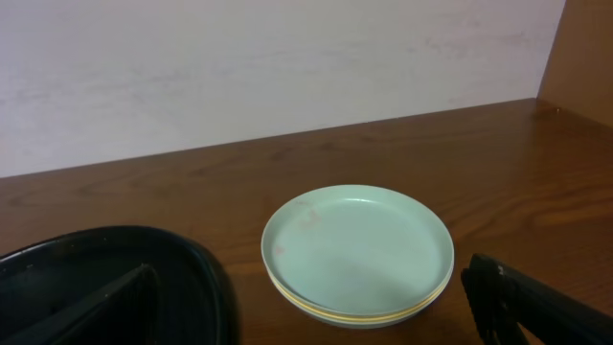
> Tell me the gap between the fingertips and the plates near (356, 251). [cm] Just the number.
24.6
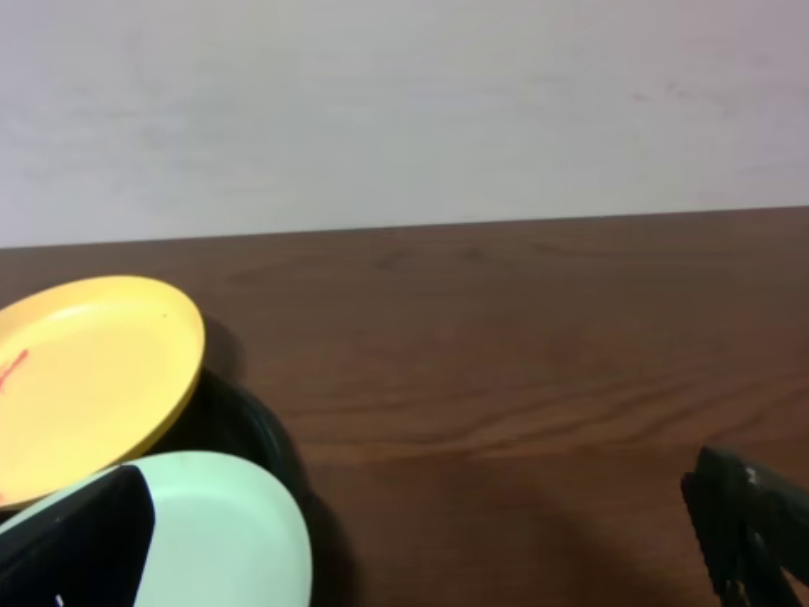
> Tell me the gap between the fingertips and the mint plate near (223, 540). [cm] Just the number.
20.2
